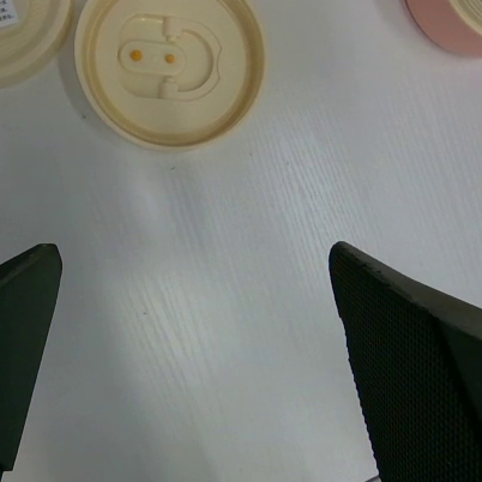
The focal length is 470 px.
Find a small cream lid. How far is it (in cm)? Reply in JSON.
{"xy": [172, 55], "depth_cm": 28.9}
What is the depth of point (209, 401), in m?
0.301
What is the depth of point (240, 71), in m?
0.294
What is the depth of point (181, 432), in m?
0.298
